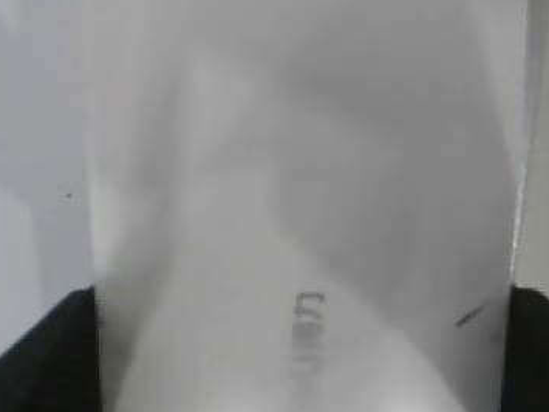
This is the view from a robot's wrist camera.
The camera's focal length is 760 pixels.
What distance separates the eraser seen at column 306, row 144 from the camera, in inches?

Around 4.1 in.

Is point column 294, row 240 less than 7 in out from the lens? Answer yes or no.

Yes

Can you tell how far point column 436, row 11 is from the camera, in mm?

Estimated at 99 mm.

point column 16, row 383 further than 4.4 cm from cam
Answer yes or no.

Yes

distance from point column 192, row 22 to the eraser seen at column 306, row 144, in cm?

Best guess: 2.2 cm.

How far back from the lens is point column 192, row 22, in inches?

About 3.9 in.

